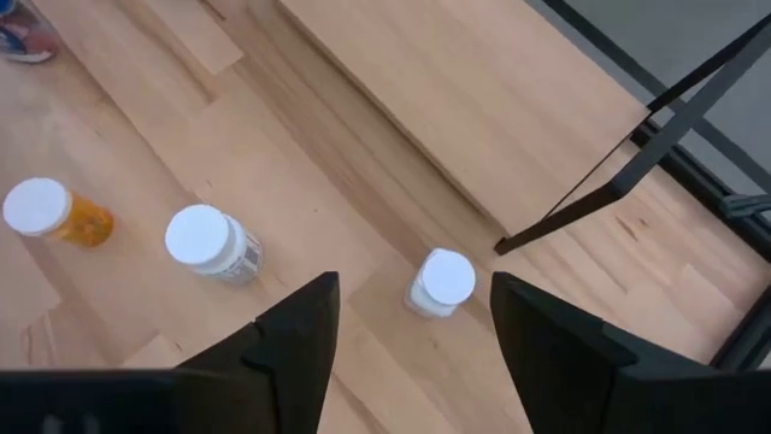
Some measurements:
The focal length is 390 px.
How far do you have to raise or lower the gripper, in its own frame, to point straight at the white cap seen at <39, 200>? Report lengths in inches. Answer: Down by 1.4 in
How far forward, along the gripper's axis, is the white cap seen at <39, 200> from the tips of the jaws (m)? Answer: 0.189 m
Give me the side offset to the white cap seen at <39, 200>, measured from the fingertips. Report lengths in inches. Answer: Left by 10.8 in
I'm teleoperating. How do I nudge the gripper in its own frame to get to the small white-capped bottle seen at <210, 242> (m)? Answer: Left by 0.130 m, down by 0.054 m, forward by 0.151 m
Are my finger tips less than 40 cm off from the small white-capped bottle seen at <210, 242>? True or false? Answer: True
